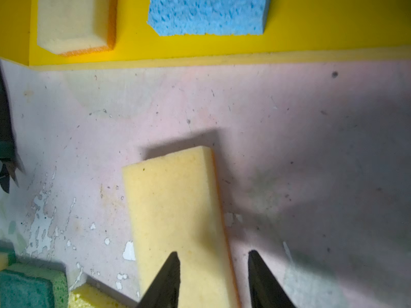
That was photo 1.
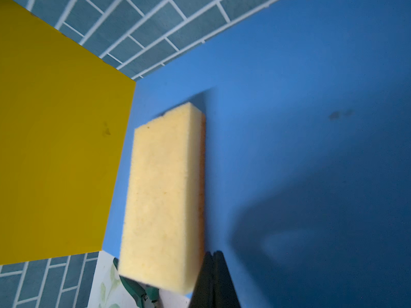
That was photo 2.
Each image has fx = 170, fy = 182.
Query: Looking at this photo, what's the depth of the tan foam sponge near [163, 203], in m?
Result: Approximately 0.120 metres.
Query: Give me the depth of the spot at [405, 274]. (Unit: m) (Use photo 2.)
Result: About 0.061 metres from the camera.
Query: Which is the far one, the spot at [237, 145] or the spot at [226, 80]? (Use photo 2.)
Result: The spot at [226, 80] is further away.
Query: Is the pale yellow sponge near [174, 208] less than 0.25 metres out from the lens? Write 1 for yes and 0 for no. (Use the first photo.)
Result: 1
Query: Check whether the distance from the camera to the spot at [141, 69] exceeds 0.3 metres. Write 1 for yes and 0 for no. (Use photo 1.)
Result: 0
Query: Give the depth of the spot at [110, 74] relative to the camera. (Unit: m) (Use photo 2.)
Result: Close to 0.218 metres.
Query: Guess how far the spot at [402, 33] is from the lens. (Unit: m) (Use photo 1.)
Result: Roughly 0.078 metres.
